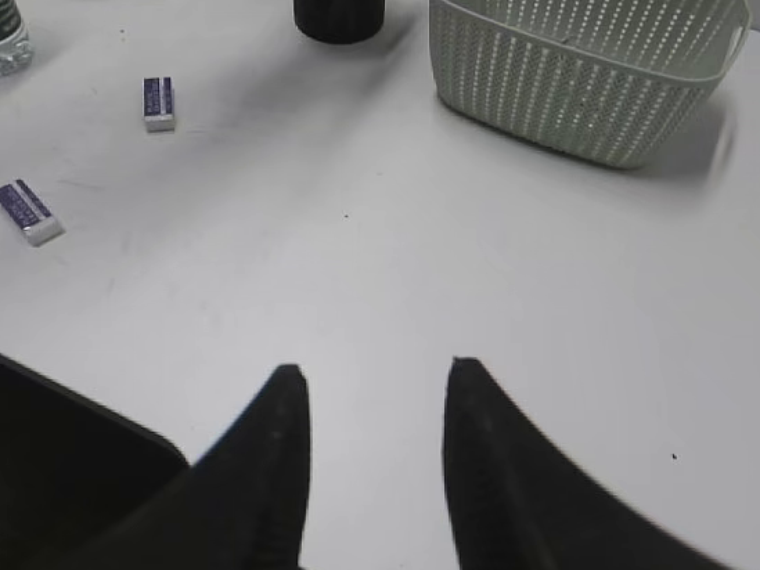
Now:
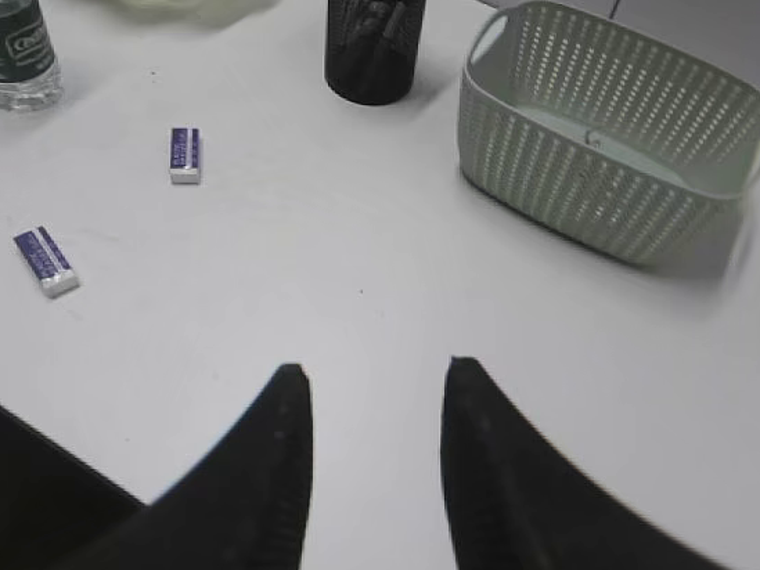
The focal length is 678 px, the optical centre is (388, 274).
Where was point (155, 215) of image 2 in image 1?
[134, 162]
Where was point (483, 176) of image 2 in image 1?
[460, 97]
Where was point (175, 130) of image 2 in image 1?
[147, 81]
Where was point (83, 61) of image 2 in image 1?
[51, 26]
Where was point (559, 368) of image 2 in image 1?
[552, 272]
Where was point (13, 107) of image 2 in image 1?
out of view
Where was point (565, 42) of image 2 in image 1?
out of view
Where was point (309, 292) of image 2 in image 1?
[294, 222]
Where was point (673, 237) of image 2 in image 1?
[655, 133]
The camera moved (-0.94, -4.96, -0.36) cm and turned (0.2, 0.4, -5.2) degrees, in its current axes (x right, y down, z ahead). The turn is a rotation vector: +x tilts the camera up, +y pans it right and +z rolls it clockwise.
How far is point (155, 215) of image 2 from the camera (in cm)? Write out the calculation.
In image 1: (134, 162)
Lens distortion: small
With the camera's turn undone = (134, 162) rotated by (-0.2, -0.4, 5.2) degrees = (140, 141)
Disparity in y = 141 - 215 = -74 px
Pixels from centre = 141 - 274 = -133 px
Depth = (focal length · move down - pixels from centre · move ahead) / disparity = (678 · (-4.96) - (-133) · (-0.36)) / (-74) = (-3362.88 - 47.88) / (-74) = -3410.76 / (-74) = 46.1 cm
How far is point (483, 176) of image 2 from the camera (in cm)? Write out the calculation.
In image 1: (460, 97)
Lens distortion: small
With the camera's turn undone = (460, 97) rotated by (-0.2, -0.4, 5.2) degrees = (471, 107)
Disparity in y = 107 - 176 = -69 px
Pixels from centre = 107 - 274 = -167 px
Depth = (focal length · move down - pixels from centre · move ahead) / disparity = (678 · (-4.96) - (-167) · (-0.36)) / (-69) = (-3362.88 - 60.12) / (-69) = -3423 / (-69) = 49.6 cm
